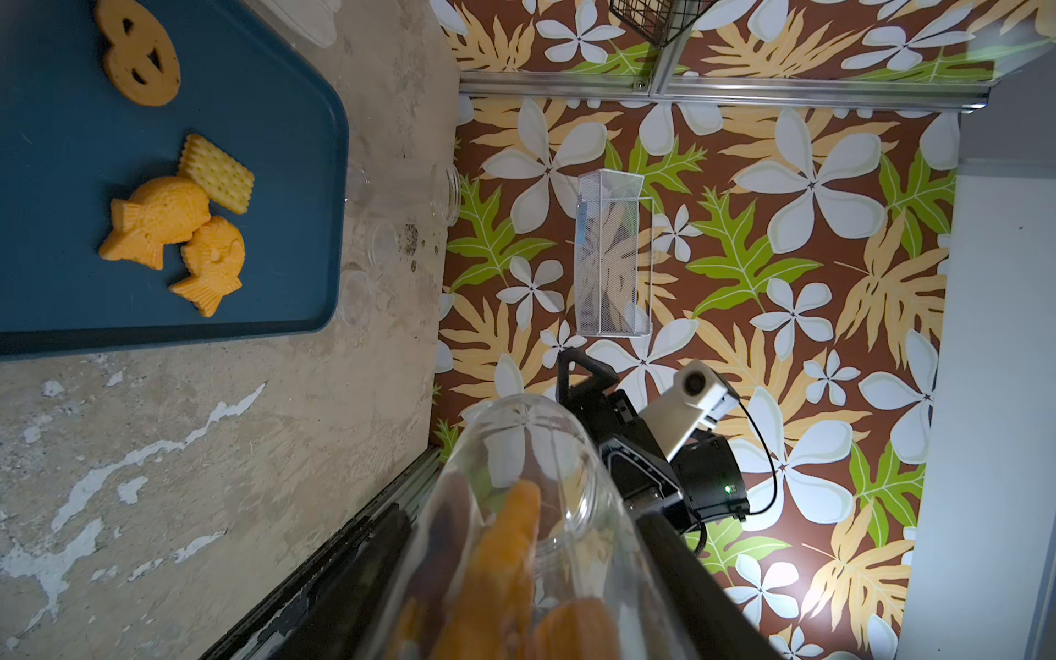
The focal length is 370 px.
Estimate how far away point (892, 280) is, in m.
0.685
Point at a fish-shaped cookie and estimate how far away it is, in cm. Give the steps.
Position in the image: (159, 218)
Endpoints: (146, 265), (168, 176)
Size in the image = sqrt((168 - 146)**2 + (265 - 176)**2) = 92 px
Actual size ~ 5.1 cm
Depth = focal length * actual size / size in the image = 370 * 5.1 / 92 = 20.5 cm
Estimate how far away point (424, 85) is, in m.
0.574
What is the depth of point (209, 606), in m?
0.296
